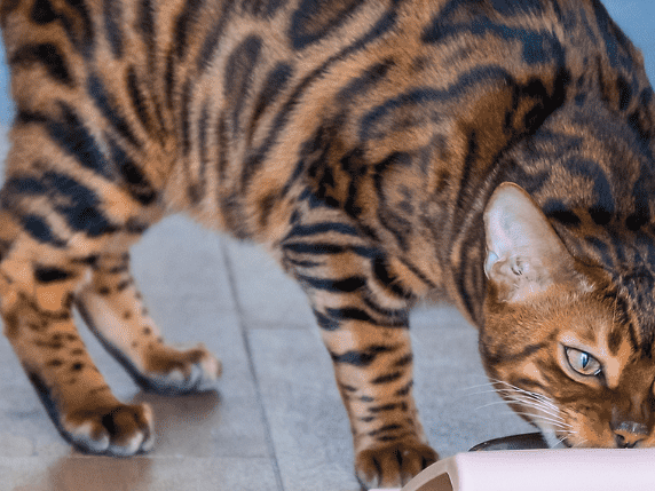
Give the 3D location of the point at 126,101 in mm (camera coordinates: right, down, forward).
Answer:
(-240, -172, 2382)

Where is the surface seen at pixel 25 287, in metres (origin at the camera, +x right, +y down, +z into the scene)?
(-0.37, 0.05, 2.46)

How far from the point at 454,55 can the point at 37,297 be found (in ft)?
2.03

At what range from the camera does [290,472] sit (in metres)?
2.42

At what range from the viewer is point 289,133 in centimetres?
233

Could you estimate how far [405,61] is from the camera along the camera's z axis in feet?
7.42

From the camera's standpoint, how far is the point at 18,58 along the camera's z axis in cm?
238

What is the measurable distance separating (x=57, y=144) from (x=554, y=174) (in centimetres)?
61

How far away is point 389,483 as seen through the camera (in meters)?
2.31

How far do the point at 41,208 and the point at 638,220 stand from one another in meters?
0.73

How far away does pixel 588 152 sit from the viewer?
2.17 meters

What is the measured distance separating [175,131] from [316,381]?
1.46ft

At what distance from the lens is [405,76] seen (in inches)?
88.7

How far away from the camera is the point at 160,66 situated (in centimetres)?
238

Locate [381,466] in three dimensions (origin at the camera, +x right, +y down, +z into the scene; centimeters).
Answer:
(6, 26, 232)

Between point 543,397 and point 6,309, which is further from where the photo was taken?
point 6,309

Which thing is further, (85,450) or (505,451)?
(85,450)

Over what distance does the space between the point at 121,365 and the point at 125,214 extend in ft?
1.01

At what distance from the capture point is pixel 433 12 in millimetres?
2269

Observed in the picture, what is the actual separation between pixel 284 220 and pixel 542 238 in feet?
1.46
